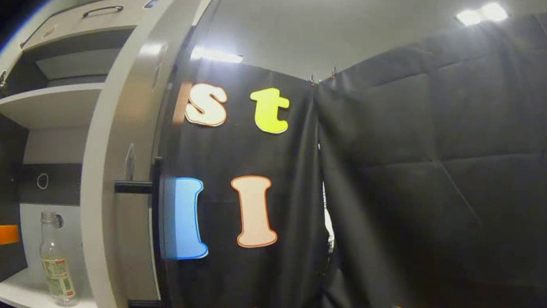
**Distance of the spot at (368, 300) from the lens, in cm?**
68.9 cm.

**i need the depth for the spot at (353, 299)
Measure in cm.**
76.5 cm.

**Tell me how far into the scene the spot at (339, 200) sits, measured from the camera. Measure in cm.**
95.2 cm.

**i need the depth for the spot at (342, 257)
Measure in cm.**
89.2 cm.

